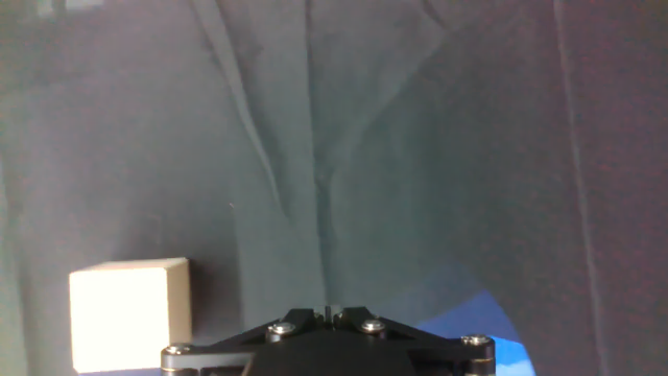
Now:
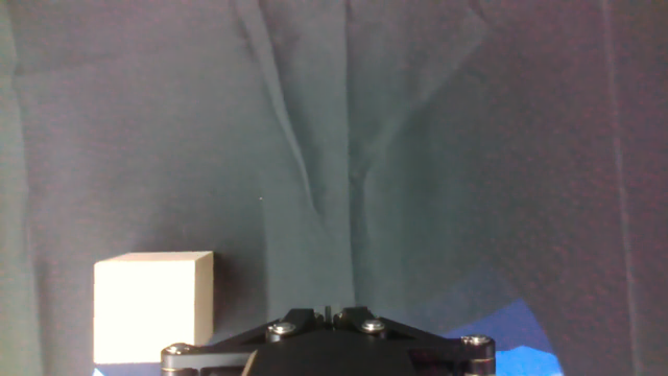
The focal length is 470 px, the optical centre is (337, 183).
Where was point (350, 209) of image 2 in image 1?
[318, 212]
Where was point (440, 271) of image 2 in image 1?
[407, 268]
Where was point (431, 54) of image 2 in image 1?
[391, 60]
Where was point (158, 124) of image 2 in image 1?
[129, 138]
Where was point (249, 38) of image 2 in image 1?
[215, 51]
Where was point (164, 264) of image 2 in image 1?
[135, 272]
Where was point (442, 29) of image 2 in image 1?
[400, 36]
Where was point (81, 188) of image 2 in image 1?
[58, 202]
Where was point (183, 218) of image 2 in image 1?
[156, 228]
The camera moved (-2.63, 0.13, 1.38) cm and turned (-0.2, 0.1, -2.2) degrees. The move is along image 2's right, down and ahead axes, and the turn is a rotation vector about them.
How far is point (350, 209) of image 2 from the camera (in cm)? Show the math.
Same point in image 1: (318, 212)
Lens distortion: small
Corrected for the turn = (318, 212) rotated by (0.2, -0.1, 2.2) degrees = (316, 210)
Parallax in x = 316 − 350 = -34 px
Pixels from centre = 316 − 337 = -21 px
Depth = (focal length × move right − pixels from centre × move ahead) / parallax = (470 × (-2.63) − (-21) × 1.38) / (-34) = (-1236.1 − (-28.98)) / (-34) = -1207.12 / (-34) = 35.5 cm
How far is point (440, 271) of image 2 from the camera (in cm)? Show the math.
Same point in image 1: (407, 268)
Lens distortion: small
Corrected for the turn = (407, 268) rotated by (0.2, -0.1, 2.2) degrees = (403, 269)
Parallax in x = 403 − 440 = -37 px
Pixels from centre = 403 − 337 = 66 px
Depth = (focal length × move right − pixels from centre × move ahead) / parallax = (470 × (-2.63) − 66 × 1.38) / (-37) = (-1236.1 − 91.08) / (-37) = -1327.18 / (-37) = 35.9 cm
